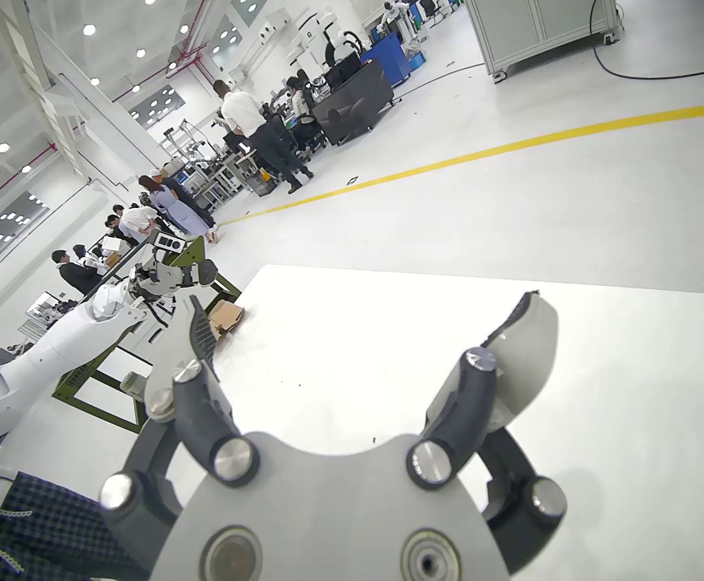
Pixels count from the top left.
> I'm wondering how far pixel x=606, y=448 is from the grey metal cabinet @ x=543, y=27. (in m) Tell me briefly.
Around 2.76 m, point to point.
> Which sits closer to the camera, the grey metal cabinet @ x=543, y=27 or pixel x=122, y=186, in this frame? Tell me briefly.
That would be the grey metal cabinet @ x=543, y=27.
> the depth at pixel x=606, y=448 (m)? Tell me briefly.
0.19 m or so.
> Tell me the distance from the viewpoint to pixel x=74, y=169. (in m) Tell me briefly.
Somewhere near 4.06 m.
